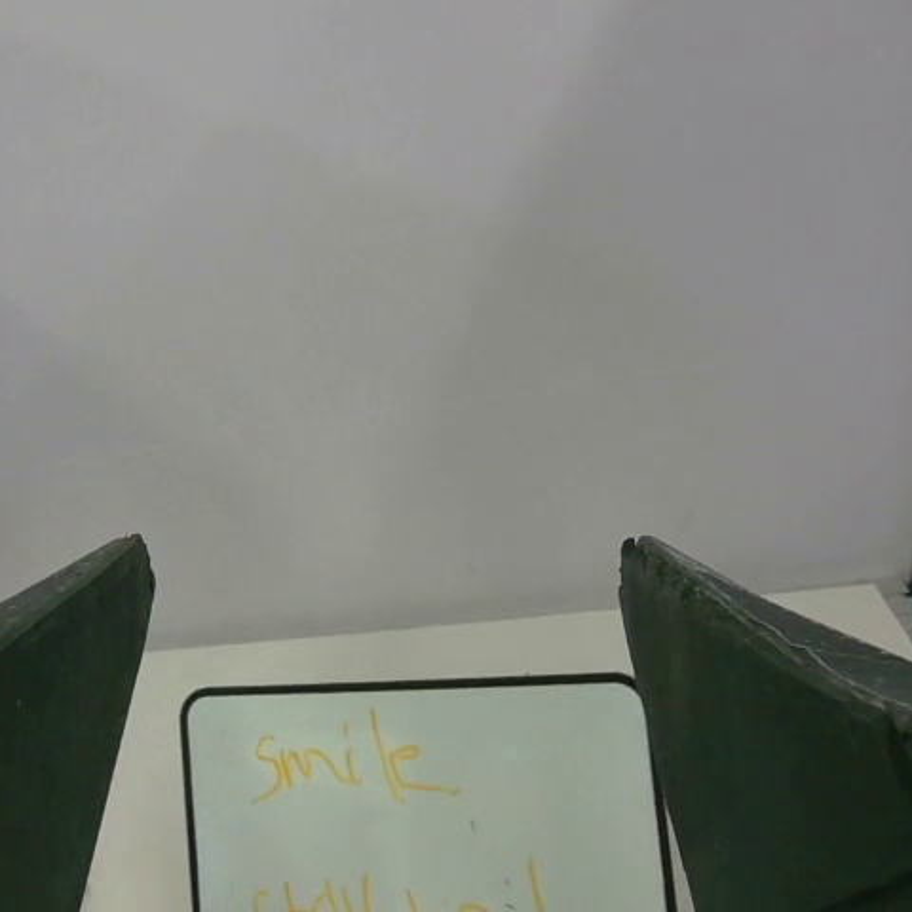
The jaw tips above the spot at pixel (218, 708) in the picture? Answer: yes
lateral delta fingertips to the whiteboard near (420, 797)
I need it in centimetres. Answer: 1.9 cm right
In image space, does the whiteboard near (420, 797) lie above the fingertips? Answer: no
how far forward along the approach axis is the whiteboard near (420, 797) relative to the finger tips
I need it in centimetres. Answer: 6.9 cm
